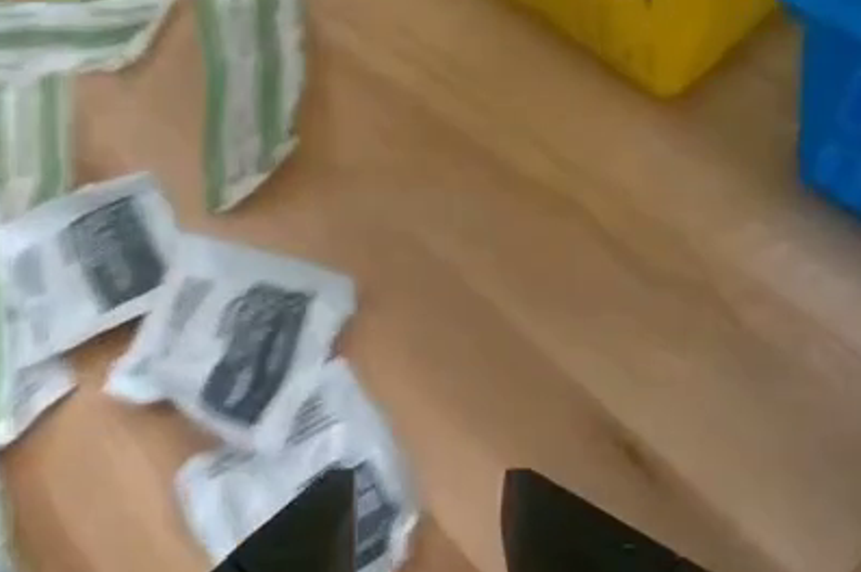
- After the wrist spins the camera 360 degrees about its viewing axis, where does the white packet seen at (x=230, y=349) appear, right or left?
= left
- If the image were mirrored left to right before planning, on which side, right or left, would the white packet seen at (x=230, y=349) appear?
= right
